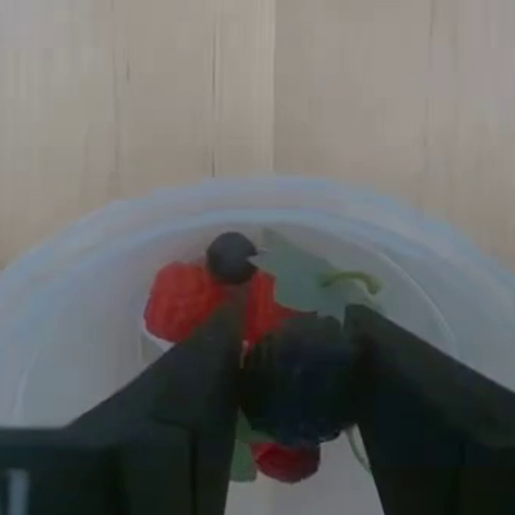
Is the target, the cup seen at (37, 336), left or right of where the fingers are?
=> Left
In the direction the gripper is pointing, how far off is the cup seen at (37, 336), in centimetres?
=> 4.0 cm
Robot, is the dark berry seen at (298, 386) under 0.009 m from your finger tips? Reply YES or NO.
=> NO
